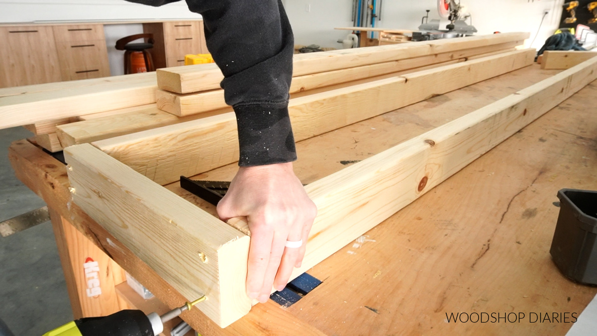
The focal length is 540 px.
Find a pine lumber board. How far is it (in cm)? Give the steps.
Pixel: (304, 118)
Endpoints: (119, 160), (531, 58)
Size in pixels = √((531 − 119)² + (160 − 58)²) = 424 px
Real size ≈ 89.9 cm
Distance = focal length × real size / size in pixels = 540 × 89.9 / 424 = 114.5 cm
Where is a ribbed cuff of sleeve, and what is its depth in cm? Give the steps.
Pixel: (264, 134)
Endpoints: (251, 104), (276, 163)
Size in pixels = √((276 − 251)² + (163 − 104)²) = 64 px
Real size ≈ 7.8 cm
Distance = focal length × real size / size in pixels = 540 × 7.8 / 64 = 65.8 cm
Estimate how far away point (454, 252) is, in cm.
78.4
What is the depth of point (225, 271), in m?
0.596
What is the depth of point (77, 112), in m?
1.041
